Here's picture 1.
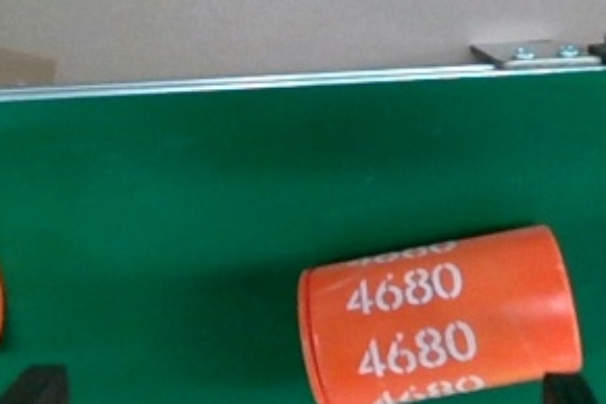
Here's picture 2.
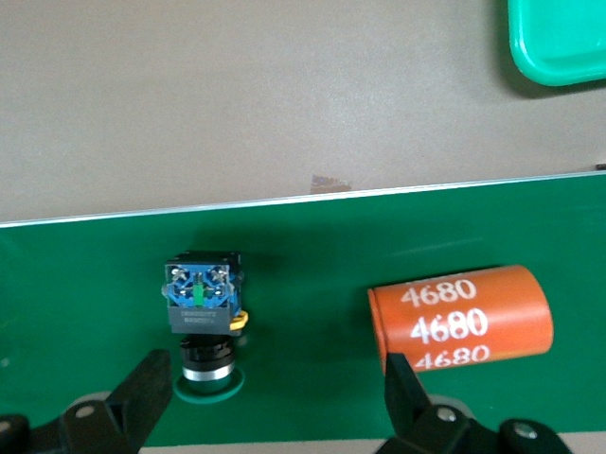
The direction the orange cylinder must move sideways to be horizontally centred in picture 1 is left.
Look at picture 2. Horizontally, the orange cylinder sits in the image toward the right.
